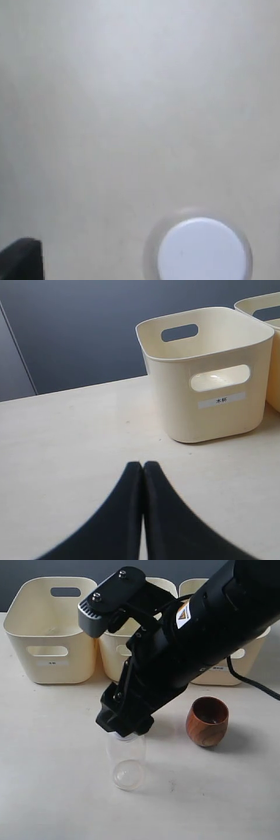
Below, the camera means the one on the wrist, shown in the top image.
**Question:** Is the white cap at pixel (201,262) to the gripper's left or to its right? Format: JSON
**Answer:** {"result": "right"}

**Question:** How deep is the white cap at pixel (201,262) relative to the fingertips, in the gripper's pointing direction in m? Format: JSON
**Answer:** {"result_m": 0.050}

